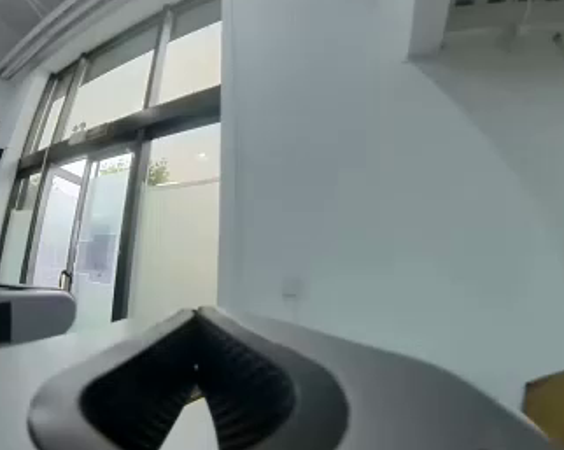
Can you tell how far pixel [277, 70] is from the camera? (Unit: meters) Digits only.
1.5
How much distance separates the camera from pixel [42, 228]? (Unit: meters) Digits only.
2.2
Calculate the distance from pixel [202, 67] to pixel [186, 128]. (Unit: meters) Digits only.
0.7
